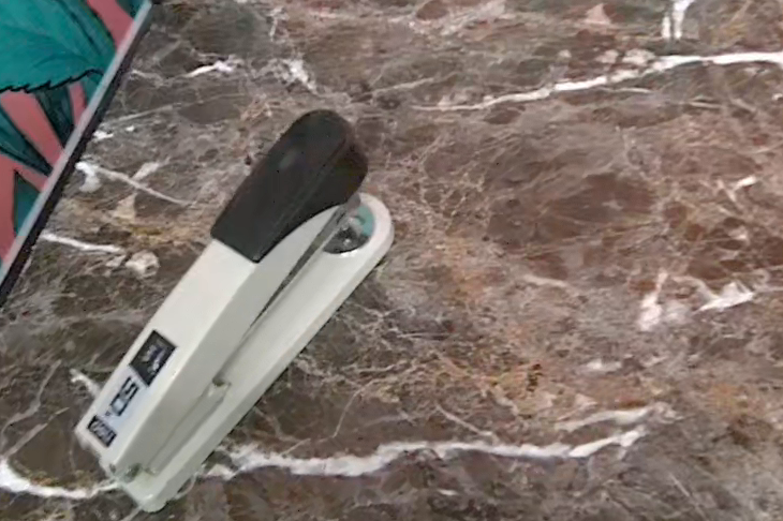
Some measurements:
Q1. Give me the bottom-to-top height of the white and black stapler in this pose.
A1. Its top is 5.9 cm up.

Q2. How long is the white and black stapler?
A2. Around 14.0 cm, longest side.

